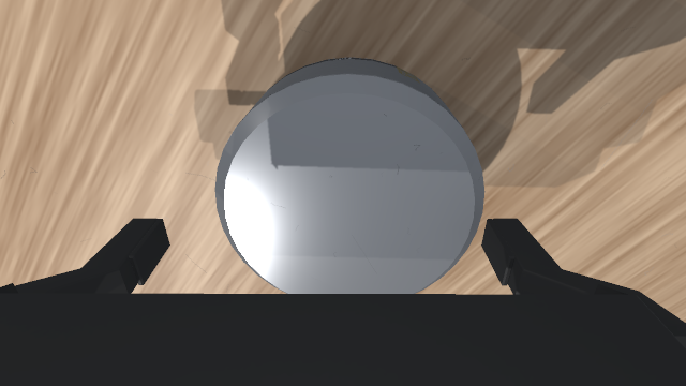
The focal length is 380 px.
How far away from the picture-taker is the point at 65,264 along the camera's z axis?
176mm

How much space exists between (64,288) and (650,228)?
203 mm

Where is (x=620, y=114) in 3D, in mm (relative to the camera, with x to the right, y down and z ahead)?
(98, -28, 134)

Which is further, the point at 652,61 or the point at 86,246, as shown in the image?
the point at 86,246

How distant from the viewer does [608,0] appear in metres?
0.117

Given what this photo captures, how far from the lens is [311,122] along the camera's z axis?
0.336 ft

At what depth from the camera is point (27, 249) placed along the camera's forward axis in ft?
0.566

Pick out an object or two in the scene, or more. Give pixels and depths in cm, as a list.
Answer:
- can (349,182): 11.1 cm

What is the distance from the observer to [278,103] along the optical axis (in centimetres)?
10.2

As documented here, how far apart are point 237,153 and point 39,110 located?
0.091 m

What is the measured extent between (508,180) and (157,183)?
141mm

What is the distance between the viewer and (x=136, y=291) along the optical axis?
0.600ft

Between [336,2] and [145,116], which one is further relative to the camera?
[145,116]

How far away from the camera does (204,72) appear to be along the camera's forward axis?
13.1cm

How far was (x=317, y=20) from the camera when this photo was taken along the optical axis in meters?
0.122

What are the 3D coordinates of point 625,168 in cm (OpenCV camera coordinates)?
(10.8, -0.9, 14.3)

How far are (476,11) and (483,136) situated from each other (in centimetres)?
4.3

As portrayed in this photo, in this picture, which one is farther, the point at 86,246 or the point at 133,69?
the point at 86,246
